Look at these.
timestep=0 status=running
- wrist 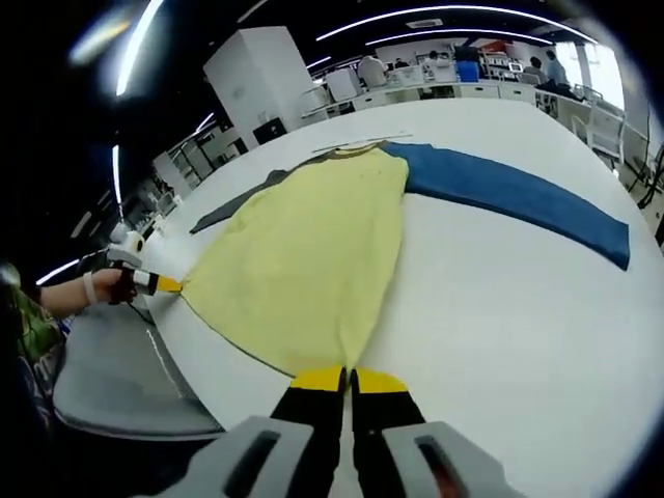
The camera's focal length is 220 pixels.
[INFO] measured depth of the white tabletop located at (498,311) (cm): 12
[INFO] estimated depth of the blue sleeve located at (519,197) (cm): 17
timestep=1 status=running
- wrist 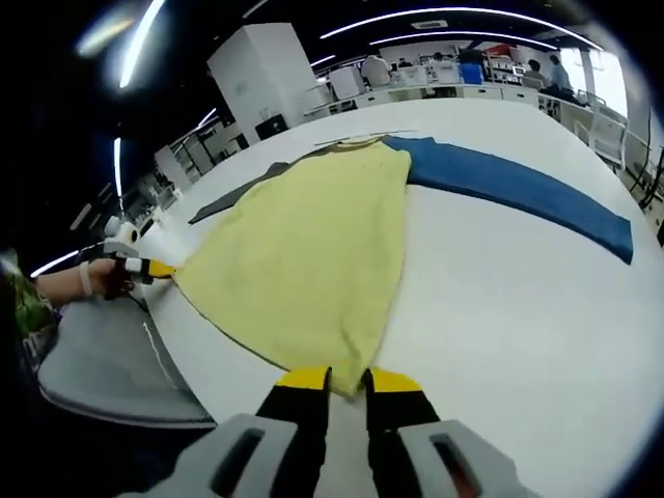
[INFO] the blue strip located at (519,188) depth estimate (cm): 17
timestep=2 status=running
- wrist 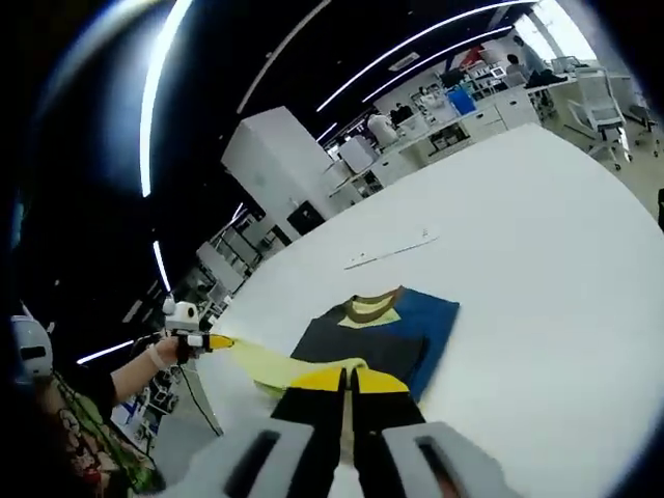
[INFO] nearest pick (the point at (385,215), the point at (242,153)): point at (385,215)
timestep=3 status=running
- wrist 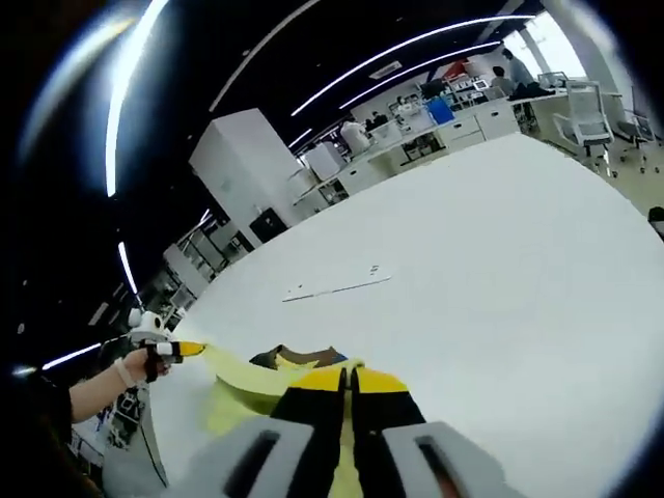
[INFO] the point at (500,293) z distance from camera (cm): 19
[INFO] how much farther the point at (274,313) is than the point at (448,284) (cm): 22
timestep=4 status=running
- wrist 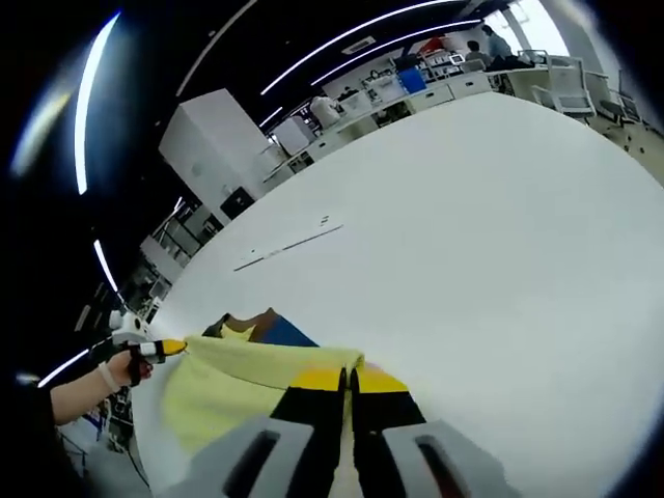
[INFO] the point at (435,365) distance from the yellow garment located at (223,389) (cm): 20
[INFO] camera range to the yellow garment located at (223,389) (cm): 18
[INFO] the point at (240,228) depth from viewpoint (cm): 78
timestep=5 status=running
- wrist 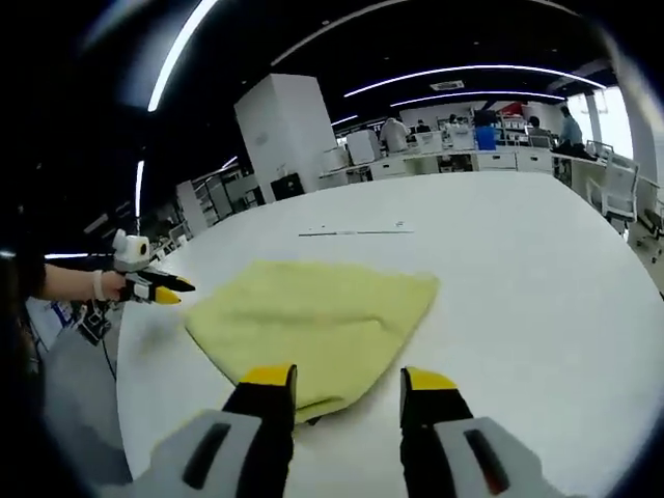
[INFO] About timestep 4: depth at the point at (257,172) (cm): 257
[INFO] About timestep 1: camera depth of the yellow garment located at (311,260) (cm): 20
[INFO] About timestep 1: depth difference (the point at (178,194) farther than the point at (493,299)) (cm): 114
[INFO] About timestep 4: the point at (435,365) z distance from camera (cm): 11
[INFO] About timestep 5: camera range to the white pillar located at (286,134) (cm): 243
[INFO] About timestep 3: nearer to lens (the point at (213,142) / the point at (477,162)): point at (477,162)
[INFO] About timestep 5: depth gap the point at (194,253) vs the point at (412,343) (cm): 66
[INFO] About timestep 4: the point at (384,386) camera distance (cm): 8
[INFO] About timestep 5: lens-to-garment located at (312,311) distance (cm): 24
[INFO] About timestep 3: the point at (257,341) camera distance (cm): 41
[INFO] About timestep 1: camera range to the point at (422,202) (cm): 21
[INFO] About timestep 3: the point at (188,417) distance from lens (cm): 30
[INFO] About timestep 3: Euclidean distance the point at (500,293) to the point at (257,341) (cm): 43
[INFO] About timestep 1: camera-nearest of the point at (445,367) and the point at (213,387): point at (445,367)
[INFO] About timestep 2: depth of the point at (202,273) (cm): 517
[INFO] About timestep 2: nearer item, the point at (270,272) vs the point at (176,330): point at (176,330)
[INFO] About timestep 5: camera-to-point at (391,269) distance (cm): 29
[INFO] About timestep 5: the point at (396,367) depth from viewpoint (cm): 16
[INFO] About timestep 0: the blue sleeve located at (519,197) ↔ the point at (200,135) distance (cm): 634
